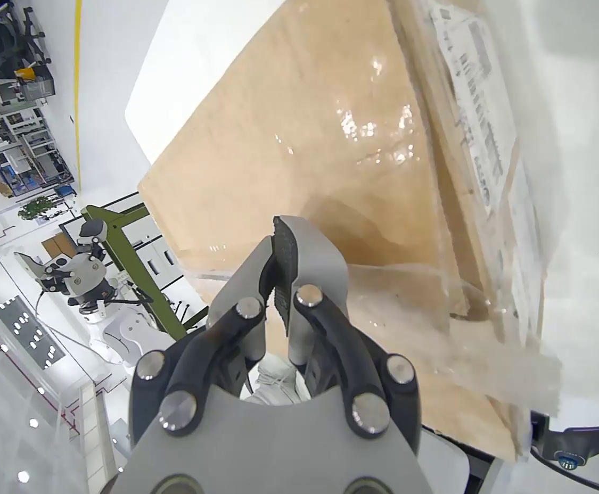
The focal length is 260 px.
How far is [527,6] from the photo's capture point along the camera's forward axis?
13.7 cm

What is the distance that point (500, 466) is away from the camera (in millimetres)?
425

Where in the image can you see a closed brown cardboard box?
(314,125)

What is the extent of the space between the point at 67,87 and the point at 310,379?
419.0 centimetres

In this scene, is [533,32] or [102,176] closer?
[533,32]

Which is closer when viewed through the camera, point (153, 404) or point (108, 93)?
point (153, 404)

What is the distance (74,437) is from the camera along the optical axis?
4845 millimetres

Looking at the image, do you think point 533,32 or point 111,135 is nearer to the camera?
point 533,32

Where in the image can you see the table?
(580, 125)

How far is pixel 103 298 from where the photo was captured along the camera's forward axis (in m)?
0.42

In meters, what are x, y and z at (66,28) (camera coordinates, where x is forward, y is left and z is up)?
(1.856, 2.083, 1.961)

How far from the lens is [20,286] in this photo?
481.5cm

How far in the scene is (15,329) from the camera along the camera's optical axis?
476.5cm

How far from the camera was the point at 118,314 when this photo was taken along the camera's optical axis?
443 mm

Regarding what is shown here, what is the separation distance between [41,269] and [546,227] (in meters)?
0.61

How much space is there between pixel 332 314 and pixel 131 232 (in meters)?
1.92

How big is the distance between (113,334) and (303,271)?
19.97 inches

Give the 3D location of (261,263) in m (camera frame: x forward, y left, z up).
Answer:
(0.108, 0.017, -0.007)

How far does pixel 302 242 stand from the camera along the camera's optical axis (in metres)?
0.10
